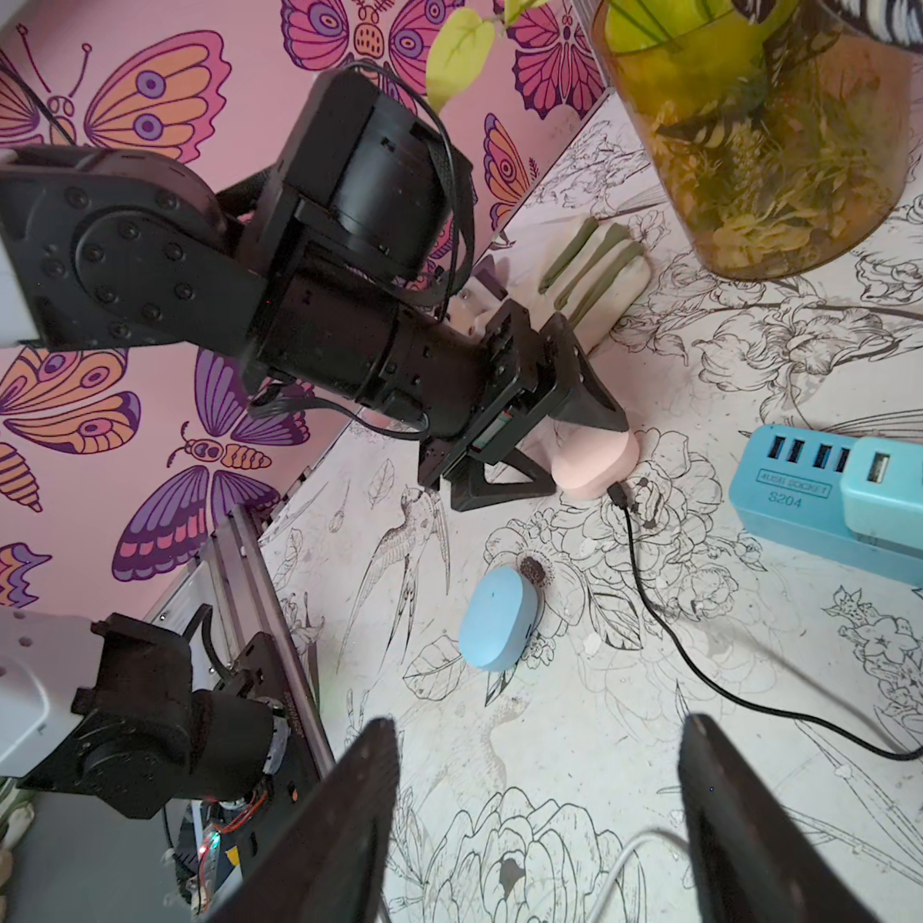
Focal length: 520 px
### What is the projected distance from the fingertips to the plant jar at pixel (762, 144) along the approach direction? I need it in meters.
0.273 m or so.

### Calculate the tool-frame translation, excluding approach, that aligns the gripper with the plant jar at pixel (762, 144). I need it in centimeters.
The in-plane displacement from the gripper axis to the plant jar at pixel (762, 144) amounts to 12.5 cm to the right and 10.2 cm up.

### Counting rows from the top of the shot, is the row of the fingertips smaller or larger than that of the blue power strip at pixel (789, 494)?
The row number is larger for the fingertips.

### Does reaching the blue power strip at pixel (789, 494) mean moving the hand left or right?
The answer is right.

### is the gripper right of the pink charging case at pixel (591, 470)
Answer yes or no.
No

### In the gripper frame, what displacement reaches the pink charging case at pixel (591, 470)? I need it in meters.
The hand-frame displacement from the fingertips to the pink charging case at pixel (591, 470) is 0.033 m to the right, 0.069 m down and 0.229 m forward.

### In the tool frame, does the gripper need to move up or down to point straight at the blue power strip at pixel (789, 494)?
For pointing at the blue power strip at pixel (789, 494), the required vertical shift in the gripper frame is down.

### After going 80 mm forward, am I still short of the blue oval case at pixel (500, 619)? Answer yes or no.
Yes

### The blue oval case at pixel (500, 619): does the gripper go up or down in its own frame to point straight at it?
To aim directly at the blue oval case at pixel (500, 619), the end effector must shift, in its own frame, down.

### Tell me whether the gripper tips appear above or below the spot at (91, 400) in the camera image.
In the camera image, the gripper tips are below the spot at (91, 400).

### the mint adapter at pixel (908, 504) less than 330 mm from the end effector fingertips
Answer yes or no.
Yes

